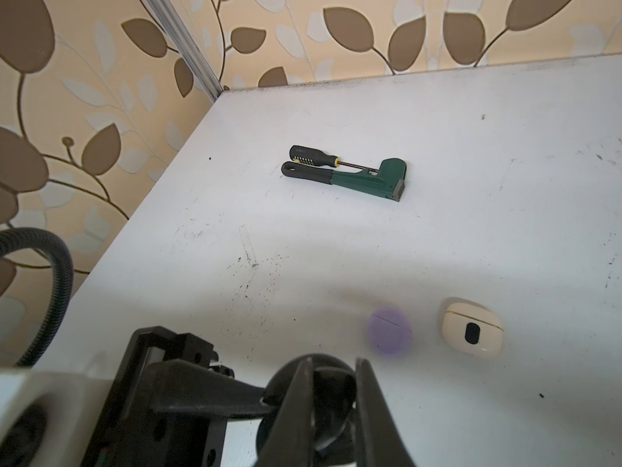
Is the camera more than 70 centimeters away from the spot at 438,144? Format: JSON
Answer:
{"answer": false}
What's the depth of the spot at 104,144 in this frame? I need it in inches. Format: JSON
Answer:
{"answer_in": 22.8}
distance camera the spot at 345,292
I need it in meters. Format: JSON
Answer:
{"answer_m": 0.336}
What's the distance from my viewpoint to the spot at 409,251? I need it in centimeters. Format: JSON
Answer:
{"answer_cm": 33.3}
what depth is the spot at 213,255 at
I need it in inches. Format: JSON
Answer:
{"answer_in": 17.6}
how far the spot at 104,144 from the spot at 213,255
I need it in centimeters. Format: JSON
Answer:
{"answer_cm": 36.7}
